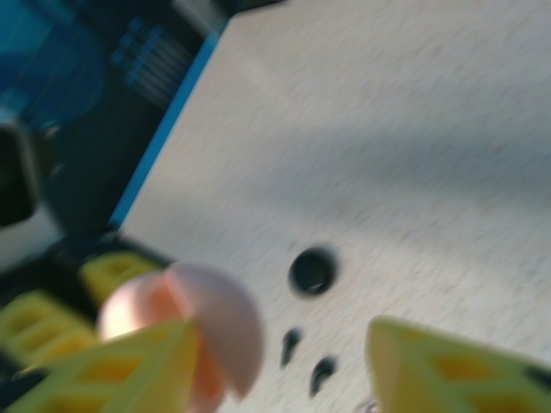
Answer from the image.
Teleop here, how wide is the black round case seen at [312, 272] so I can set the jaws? About 4.8 centimetres across.
